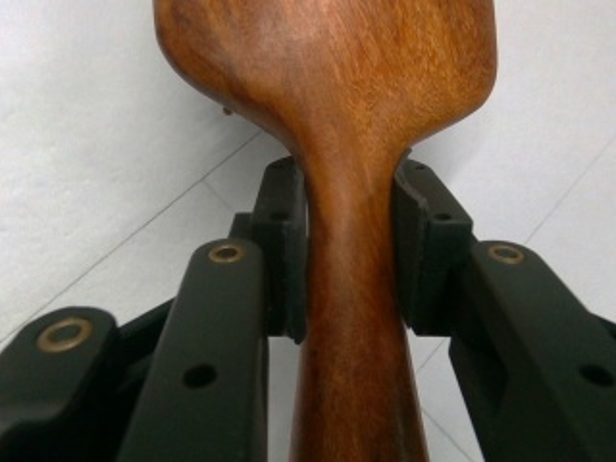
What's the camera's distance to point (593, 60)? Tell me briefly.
Point (593, 60) sits 6.7 in from the camera.
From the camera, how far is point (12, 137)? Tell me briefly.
The z-distance from the camera to point (12, 137) is 5.2 in.
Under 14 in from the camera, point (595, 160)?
Yes.
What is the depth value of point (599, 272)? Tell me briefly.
Point (599, 272) appears at a camera distance of 5.9 in.
